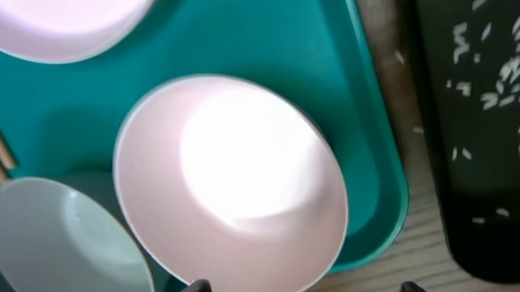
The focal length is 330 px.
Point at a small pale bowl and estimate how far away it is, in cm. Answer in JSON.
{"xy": [232, 192], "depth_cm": 20.8}
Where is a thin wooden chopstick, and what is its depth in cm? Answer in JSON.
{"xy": [4, 157], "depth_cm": 23.9}
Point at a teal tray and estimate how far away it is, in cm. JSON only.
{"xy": [282, 41], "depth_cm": 17.2}
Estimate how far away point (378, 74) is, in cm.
17.0
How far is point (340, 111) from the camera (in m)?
0.18
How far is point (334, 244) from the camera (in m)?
0.16
